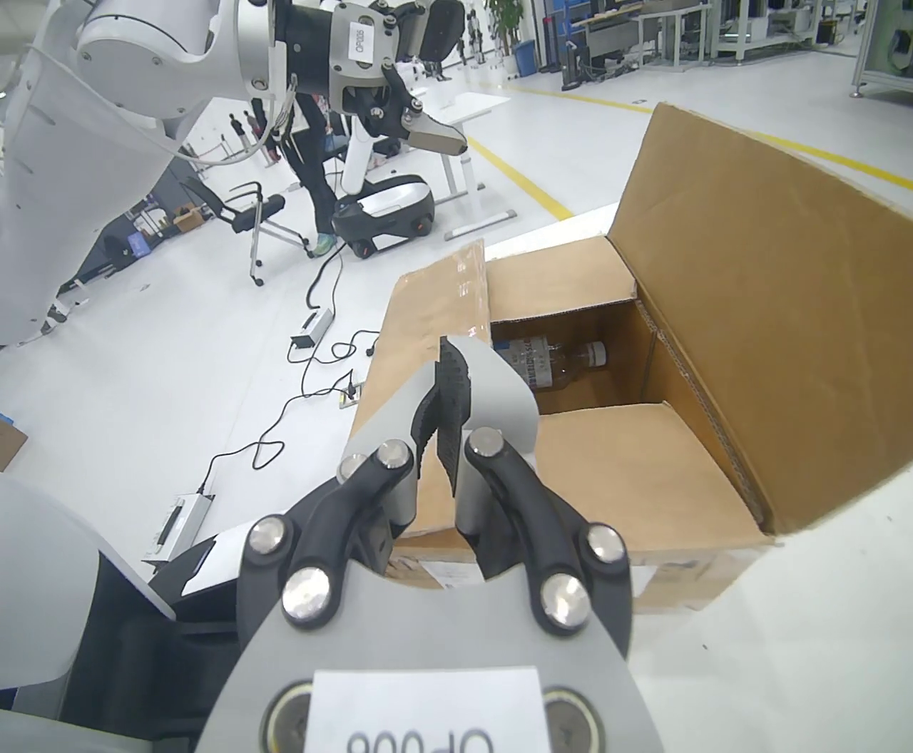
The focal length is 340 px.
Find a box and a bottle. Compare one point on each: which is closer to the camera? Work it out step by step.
Box: pixel (778, 239), depth: about 17.5 cm
Bottle: pixel (546, 367), depth: about 39.7 cm
Depths: 17.5 < 39.7
Closer: box
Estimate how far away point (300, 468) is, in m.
1.231
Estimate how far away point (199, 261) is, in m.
3.231
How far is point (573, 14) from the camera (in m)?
4.369
